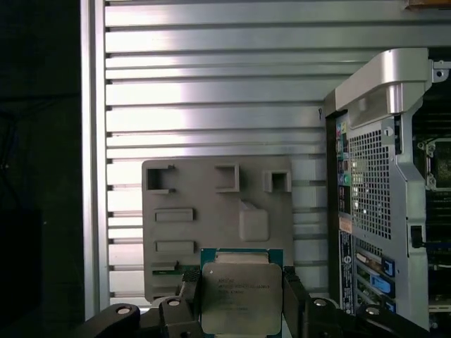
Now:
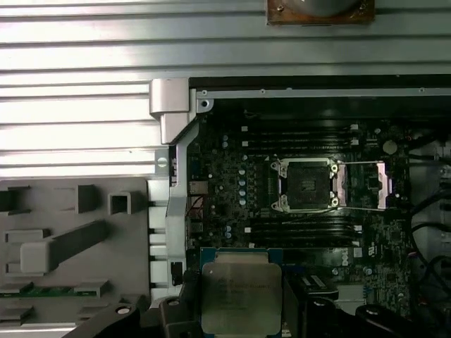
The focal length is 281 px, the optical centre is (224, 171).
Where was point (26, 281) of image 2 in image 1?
[172, 259]
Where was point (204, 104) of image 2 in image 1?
[439, 74]
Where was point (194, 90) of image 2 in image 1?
[430, 60]
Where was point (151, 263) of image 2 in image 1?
[296, 241]
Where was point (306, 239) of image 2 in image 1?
out of view
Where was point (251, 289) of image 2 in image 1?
moved
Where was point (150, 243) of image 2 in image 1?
[294, 223]
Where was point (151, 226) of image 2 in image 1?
[294, 206]
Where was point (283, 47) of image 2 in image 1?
[421, 31]
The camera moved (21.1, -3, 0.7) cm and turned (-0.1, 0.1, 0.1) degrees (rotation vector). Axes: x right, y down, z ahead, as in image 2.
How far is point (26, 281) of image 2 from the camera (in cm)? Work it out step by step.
Same point in image 1: (172, 259)
Lens distortion: small
Corrected for the turn = (172, 259) rotated by (0.1, -0.1, -0.1) degrees = (172, 259)
Shift in x = 172 - 26 = 146 px
Pixels from centre = 172 - 224 = -52 px
Depth = (focal length * move right - pixels from centre * move ahead) / shift = (281 * 21.1 - (-52) * 0.7) / 146 = (5929.1 - (-36.4)) / 146 = 5965.5 / 146 = 40.9 cm
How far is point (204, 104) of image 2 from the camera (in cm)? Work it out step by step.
Same point in image 1: (439, 74)
Lens distortion: small
Corrected for the turn = (439, 74) rotated by (0.1, -0.1, -0.1) degrees = (438, 73)
Shift in x = 438 - 204 = 234 px
Pixels from centre = 438 - 224 = 214 px
Depth = (focal length * move right - pixels from centre * move ahead) / shift = (281 * 21.1 - 214 * 0.7) / 234 = (5929.1 - 149.8) / 234 = 5779.3 / 234 = 24.7 cm
